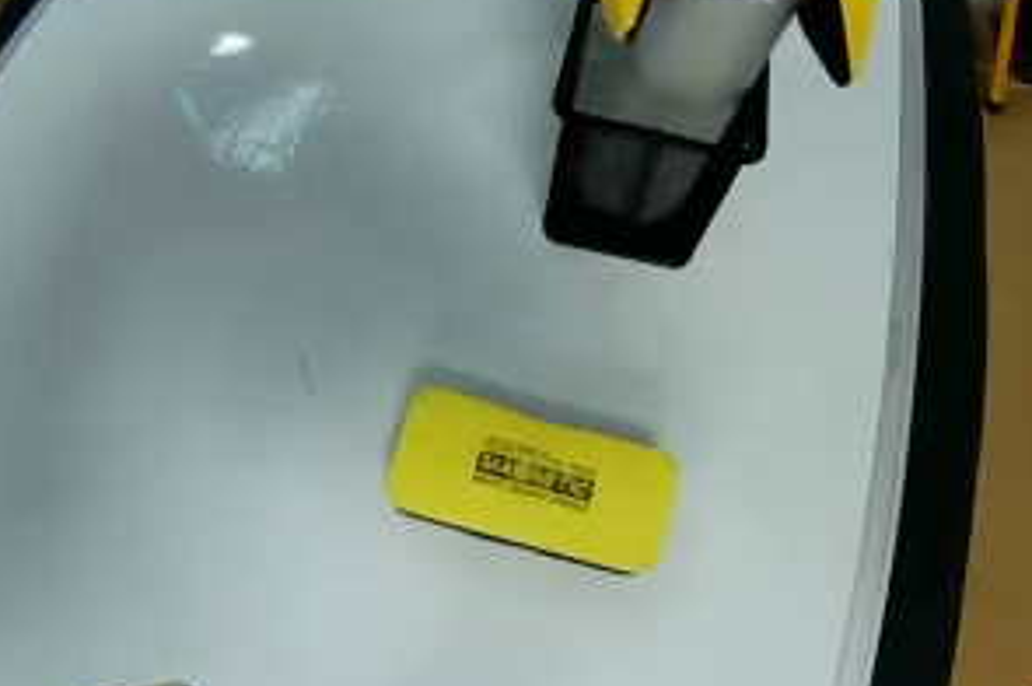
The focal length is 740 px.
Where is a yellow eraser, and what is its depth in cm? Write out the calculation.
Position in the image: (488, 470)
Edges: (396, 443), (669, 519)
Apparent size = sqrt((669 - 396)^2 + (519 - 443)^2) = 283 px
Physical size ≈ 10.8 cm
Distance from the camera = focal length * physical size / apparent size = 740 * 10.8 / 283 = 28.2 cm
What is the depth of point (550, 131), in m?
0.36
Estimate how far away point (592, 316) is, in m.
0.33
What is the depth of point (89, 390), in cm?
27.8
